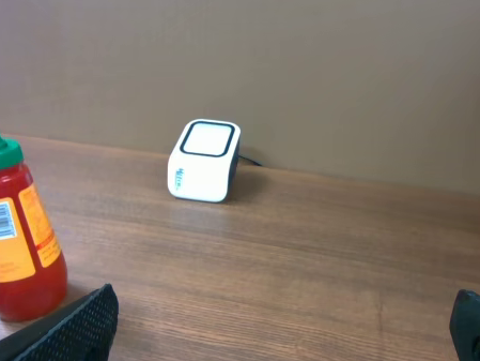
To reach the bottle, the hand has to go left.
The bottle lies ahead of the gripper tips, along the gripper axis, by 0.15 m.
